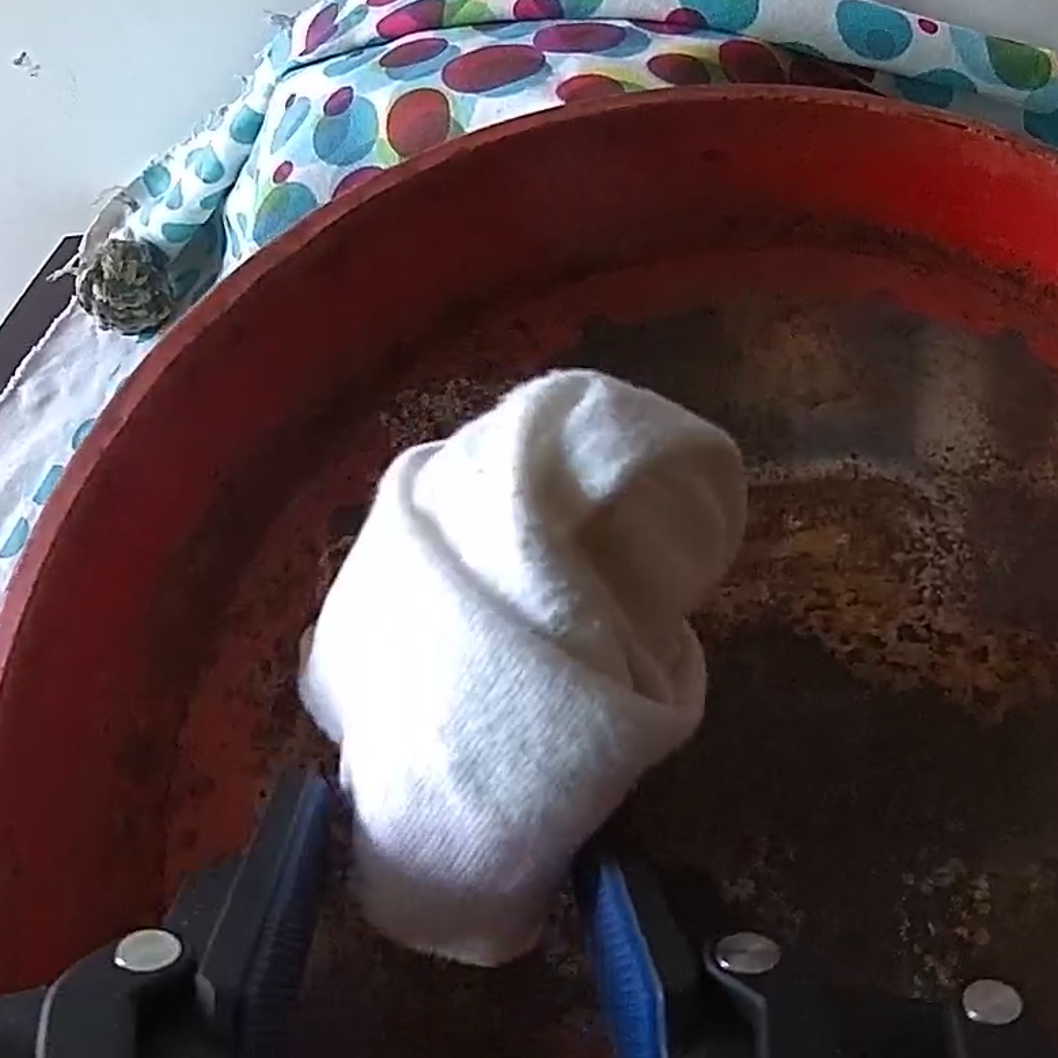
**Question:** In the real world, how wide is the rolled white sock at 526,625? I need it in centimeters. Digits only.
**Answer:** 5.5

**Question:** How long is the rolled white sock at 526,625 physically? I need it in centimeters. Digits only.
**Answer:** 8.6

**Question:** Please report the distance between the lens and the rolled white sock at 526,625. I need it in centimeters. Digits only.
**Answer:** 10.4

